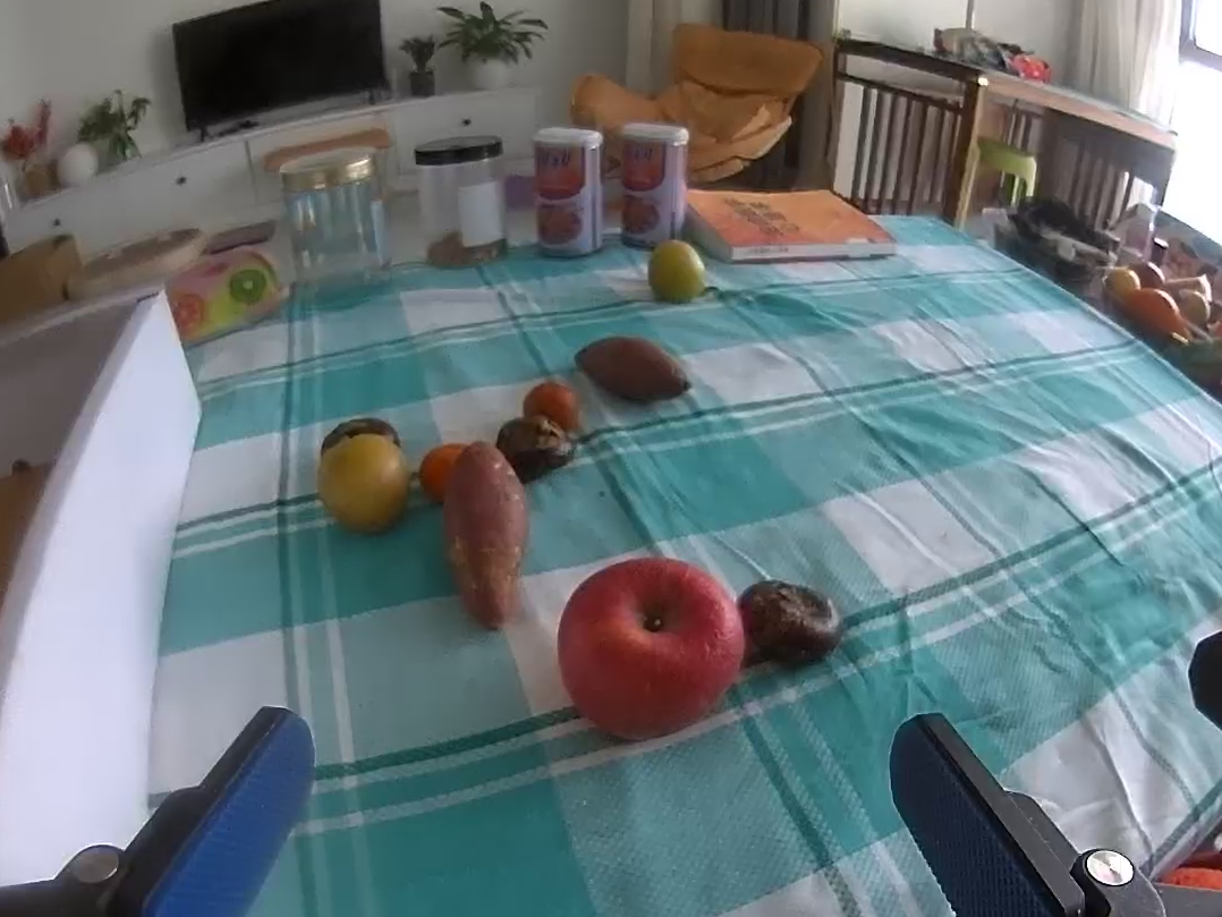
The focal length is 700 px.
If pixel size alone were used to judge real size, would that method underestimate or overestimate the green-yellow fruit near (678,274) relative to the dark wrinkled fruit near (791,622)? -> underestimate
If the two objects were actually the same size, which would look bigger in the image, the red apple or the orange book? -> the red apple
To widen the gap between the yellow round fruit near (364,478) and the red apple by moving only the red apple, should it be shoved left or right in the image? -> right
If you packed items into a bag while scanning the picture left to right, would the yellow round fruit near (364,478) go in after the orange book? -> no
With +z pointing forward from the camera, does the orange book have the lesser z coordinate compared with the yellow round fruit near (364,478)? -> no
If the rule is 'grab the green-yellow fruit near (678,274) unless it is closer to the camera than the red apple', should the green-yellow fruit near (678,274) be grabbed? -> yes
